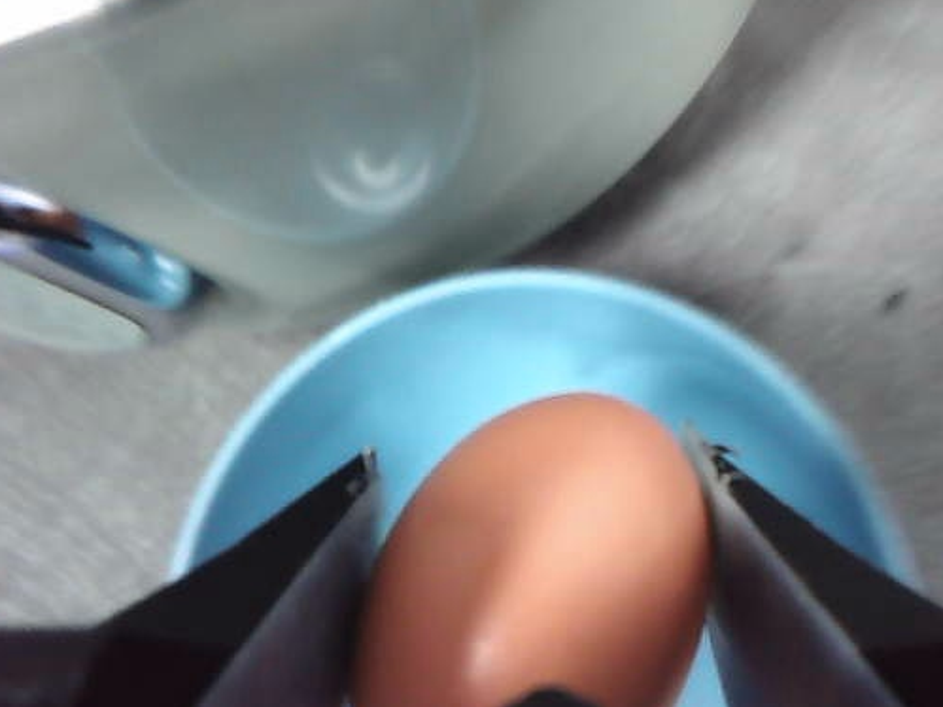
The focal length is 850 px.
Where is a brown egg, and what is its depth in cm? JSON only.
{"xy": [545, 564], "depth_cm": 9.2}
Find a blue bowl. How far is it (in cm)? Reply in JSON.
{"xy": [401, 380], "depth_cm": 16.9}
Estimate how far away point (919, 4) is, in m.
0.210
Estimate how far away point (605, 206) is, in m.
0.209
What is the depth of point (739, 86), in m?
0.212
